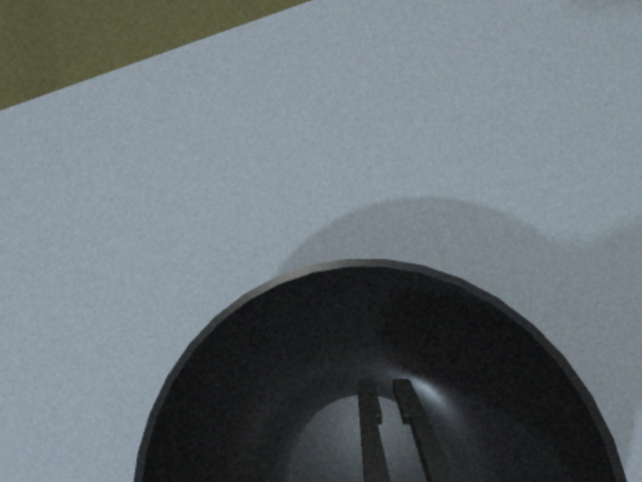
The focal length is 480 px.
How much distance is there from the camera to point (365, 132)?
0.821 feet

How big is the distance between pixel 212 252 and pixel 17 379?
0.373ft

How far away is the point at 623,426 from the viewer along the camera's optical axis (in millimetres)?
192

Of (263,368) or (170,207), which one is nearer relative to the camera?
(263,368)

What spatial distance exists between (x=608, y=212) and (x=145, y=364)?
226 millimetres

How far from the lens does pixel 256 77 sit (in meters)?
0.270

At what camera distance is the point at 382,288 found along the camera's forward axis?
0.182 m

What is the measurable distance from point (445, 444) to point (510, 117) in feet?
0.522

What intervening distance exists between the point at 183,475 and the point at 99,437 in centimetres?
6.5

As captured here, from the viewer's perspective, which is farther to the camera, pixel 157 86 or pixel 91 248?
pixel 157 86

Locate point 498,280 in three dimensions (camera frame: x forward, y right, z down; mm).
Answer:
(217, 79, 18)

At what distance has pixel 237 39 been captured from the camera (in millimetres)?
281

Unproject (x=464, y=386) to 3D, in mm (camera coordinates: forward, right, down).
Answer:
(190, 57, 58)

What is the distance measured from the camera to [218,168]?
253 millimetres

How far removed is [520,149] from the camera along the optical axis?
0.780ft

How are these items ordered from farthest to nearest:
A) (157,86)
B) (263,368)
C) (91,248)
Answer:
1. (157,86)
2. (91,248)
3. (263,368)

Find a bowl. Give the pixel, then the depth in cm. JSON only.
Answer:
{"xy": [292, 453], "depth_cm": 19.7}

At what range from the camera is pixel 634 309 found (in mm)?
207
